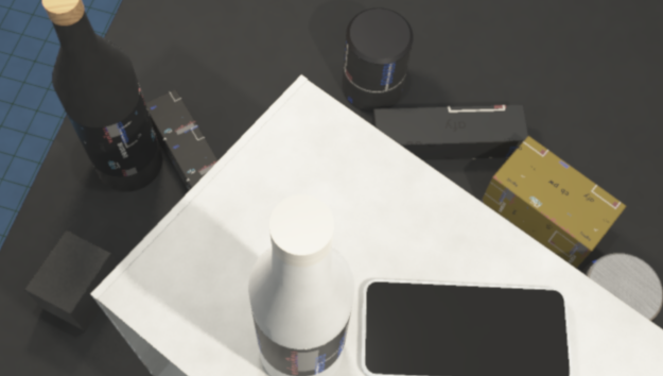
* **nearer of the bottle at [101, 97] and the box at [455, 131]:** bottle
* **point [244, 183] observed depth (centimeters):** 65
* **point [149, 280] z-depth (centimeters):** 61
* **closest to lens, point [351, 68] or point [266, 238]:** point [266, 238]
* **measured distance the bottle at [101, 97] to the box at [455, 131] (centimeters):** 39
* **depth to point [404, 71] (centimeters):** 95
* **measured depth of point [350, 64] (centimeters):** 93
